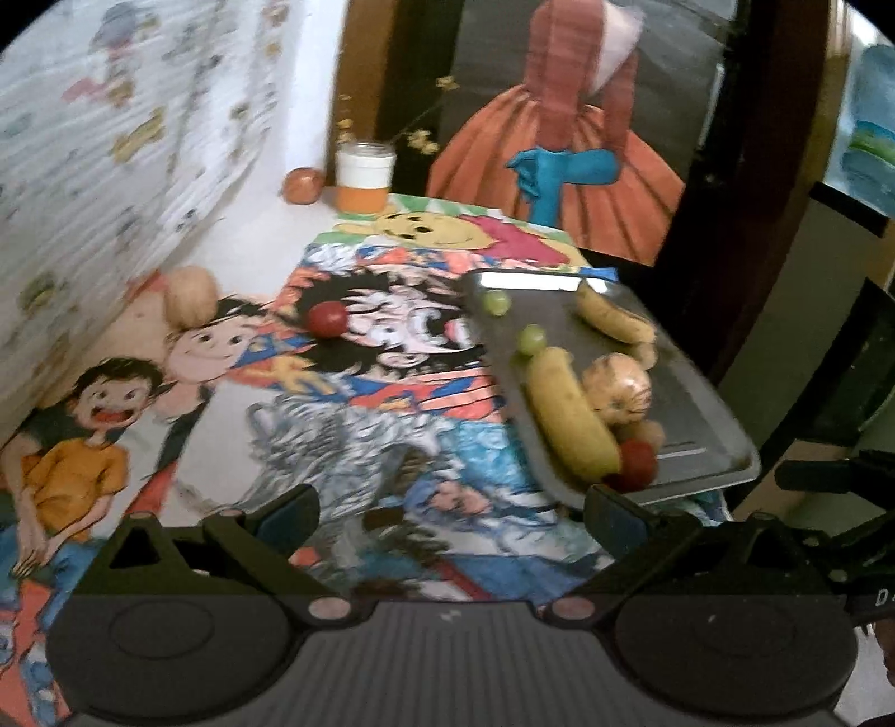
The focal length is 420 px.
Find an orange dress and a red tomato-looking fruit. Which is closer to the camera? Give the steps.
Orange dress: pixel (622, 218), depth ~ 89.1 cm
Red tomato-looking fruit: pixel (328, 319), depth ~ 31.0 cm
Depths: 31.0 < 89.1
Closer: red tomato-looking fruit
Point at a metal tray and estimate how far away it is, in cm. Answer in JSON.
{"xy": [710, 453], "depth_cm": 29.0}
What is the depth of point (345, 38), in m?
0.469
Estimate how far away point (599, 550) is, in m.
0.215
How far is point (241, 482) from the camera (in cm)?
20.0
